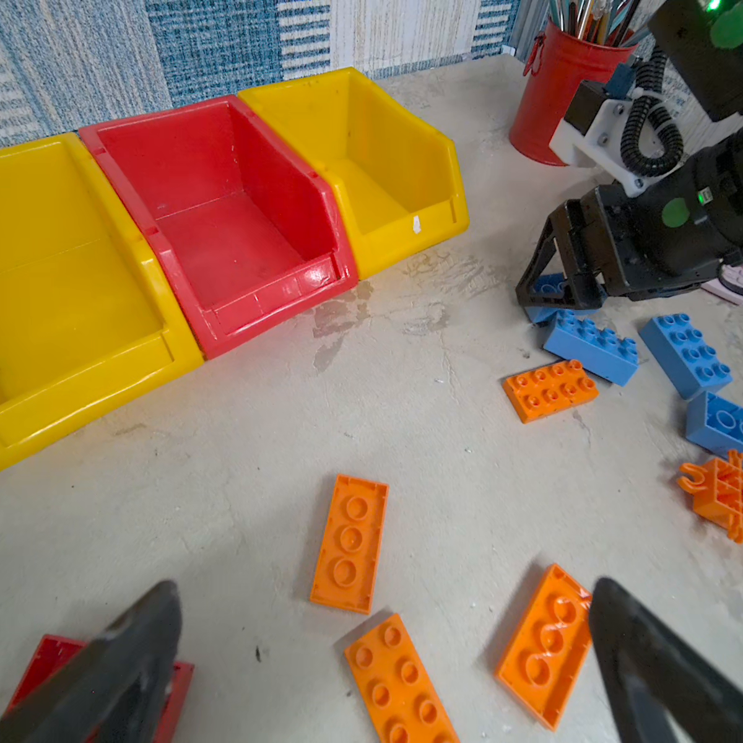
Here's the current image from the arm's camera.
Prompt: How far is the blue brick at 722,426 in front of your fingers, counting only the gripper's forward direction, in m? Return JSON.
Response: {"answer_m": 0.173}

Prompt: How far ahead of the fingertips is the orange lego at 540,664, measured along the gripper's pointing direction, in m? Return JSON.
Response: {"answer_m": 0.062}

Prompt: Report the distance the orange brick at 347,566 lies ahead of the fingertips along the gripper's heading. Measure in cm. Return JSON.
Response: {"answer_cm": 9.3}

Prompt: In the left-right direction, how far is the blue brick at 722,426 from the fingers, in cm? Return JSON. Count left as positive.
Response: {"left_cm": -23.8}

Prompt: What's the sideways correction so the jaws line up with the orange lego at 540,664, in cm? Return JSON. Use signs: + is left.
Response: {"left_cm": -8.2}

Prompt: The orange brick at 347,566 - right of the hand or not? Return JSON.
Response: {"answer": false}

